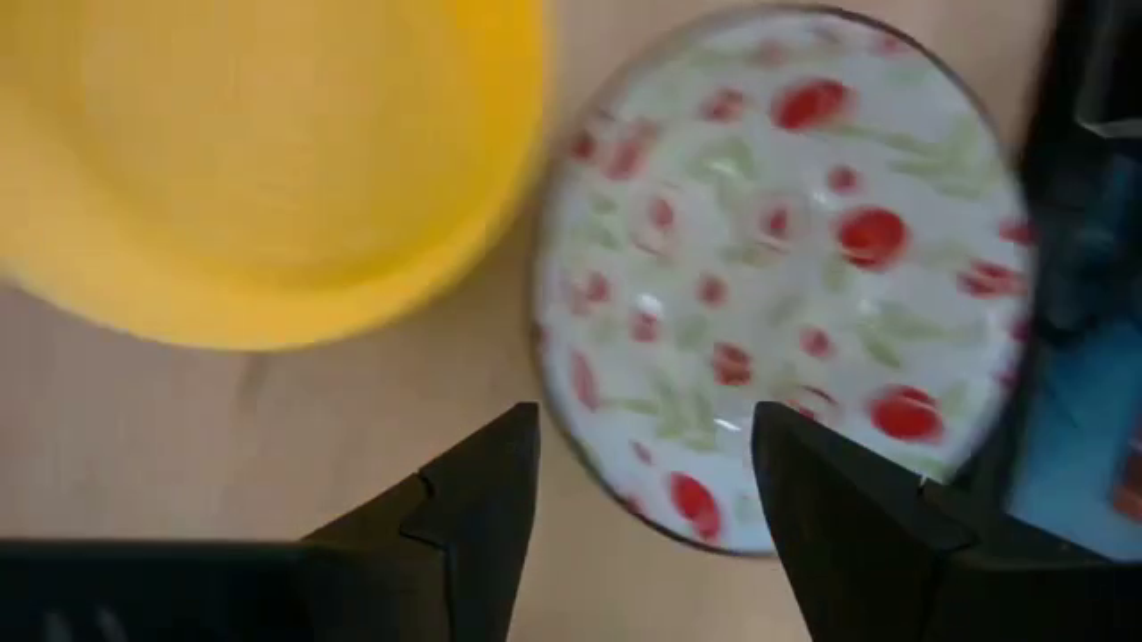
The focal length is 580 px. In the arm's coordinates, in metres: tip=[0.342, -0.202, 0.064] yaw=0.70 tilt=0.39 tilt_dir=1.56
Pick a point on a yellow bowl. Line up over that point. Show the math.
Yellow bowl: pixel (268, 150)
Going straight down, the gripper lands at: (552, 378)
Error right in the picture ≈ -0.073 m
Error up in the picture ≈ 0.060 m
Picture right, in the arm's axes = (cos(yaw), sin(yaw)) = (cos(0.70), sin(0.70)) = (0.765, 0.644)
Picture up, in the arm's axes = (-sin(yaw), cos(yaw)) = (-0.644, 0.765)
Move = error right × picture right + error up × picture up = -0.073 × (0.765, 0.644) + 0.060 × (-0.644, 0.765) = (-0.094, -0.001) m
Goal = tip + move = (0.342, -0.202) + (-0.094, -0.001) = (0.248, -0.203) m
Distance to move = √((-0.094)² + (-0.001)²) = 0.094 m
Lined up already (within 0.02 m)? 0.094 ≥ 0.02, so no
